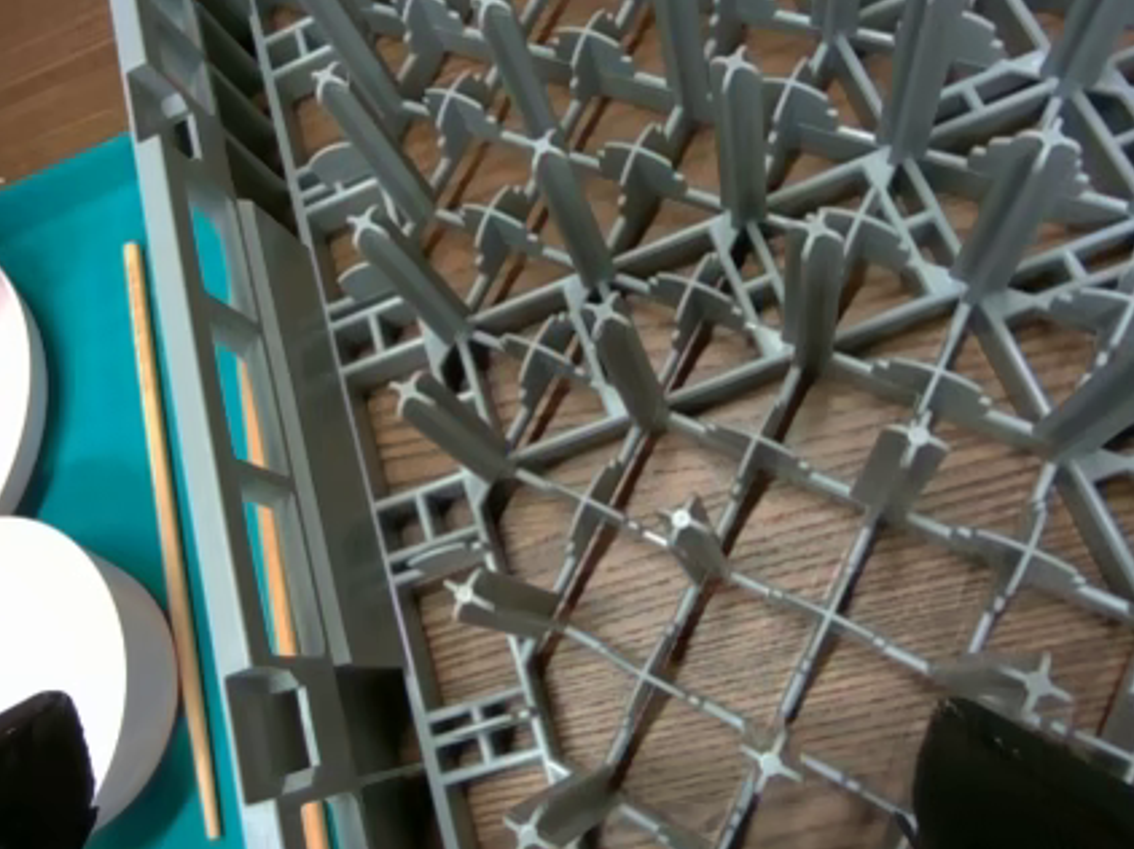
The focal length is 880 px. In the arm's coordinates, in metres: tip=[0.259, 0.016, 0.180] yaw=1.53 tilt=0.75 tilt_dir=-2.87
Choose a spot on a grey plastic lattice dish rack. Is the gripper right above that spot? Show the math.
Grey plastic lattice dish rack: pixel (1081, 95)
Going straight down, the gripper lands at: (663, 698)
Error right in the image ≈ 0.140 m
Error up in the image ≈ 0.184 m
Image right, in the arm's axes = (cos(yaw), sin(yaw)) = (cos(1.53), sin(1.53)) = (0.041, 0.999)
Image up, in the arm's axes = (-sin(yaw), cos(yaw)) = (-0.999, 0.041)
Move = error right × image right + error up × image up = 0.140 × (0.041, 0.999) + 0.184 × (-0.999, 0.041) = (-0.178, 0.147) m
New position = tip + move = (0.259, 0.016) + (-0.178, 0.147) = (0.081, 0.163) m
Length of the move = √((-0.178)² + 0.147²) = 0.231 m
Lined up (within 0.02 m)? 0.231 ≥ 0.02, so no
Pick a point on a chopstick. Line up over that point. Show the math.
Chopstick: pixel (186, 640)
Going straight down, the gripper lands at: (663, 698)
Error right in the image ≈ -0.171 m
Error up in the image ≈ 0.017 m
Image right, in the arm's axes = (cos(yaw), sin(yaw)) = (cos(1.53), sin(1.53)) = (0.041, 0.999)
Image up, in the arm's axes = (-sin(yaw), cos(yaw)) = (-0.999, 0.041)
Move = error right × image right + error up × image up = -0.171 × (0.041, 0.999) + 0.017 × (-0.999, 0.041) = (-0.024, -0.170) m
New position = tip + move = (0.259, 0.016) + (-0.024, -0.170) = (0.235, -0.154) m
Length of the move = √((-0.024)² + (-0.170)²) = 0.172 m
Lined up to begin with (within 0.02 m)? 0.172 ≥ 0.02, so no
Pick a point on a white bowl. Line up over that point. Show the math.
White bowl: pixel (6, 619)
Going straight down, the gripper lands at: (663, 698)
Error right in the image ≈ -0.243 m
Error up in the image ≈ 0.024 m
Image right, in the arm's axes = (cos(yaw), sin(yaw)) = (cos(1.53), sin(1.53)) = (0.041, 0.999)
Image up, in the arm's axes = (-sin(yaw), cos(yaw)) = (-0.999, 0.041)
Move = error right × image right + error up × image up = -0.243 × (0.041, 0.999) + 0.024 × (-0.999, 0.041) = (-0.034, -0.242) m
New position = tip + move = (0.259, 0.016) + (-0.034, -0.242) = (0.225, -0.226) m
Length of the move = √((-0.034)² + (-0.242)²) = 0.244 m
Lined up to begin with (within 0.02 m)? 0.244 ≥ 0.02, so no
